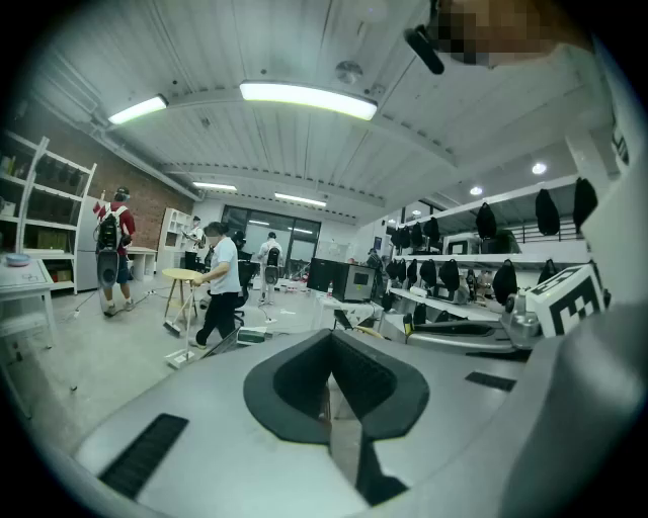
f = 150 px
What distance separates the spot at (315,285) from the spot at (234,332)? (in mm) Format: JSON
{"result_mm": 1381}
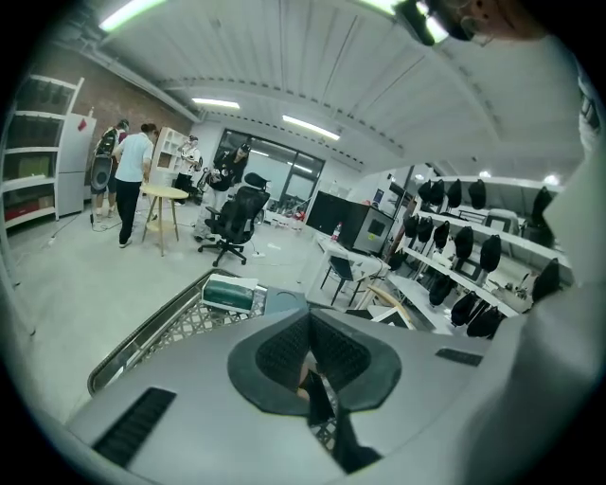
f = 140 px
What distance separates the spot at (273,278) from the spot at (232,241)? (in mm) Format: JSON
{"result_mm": 692}
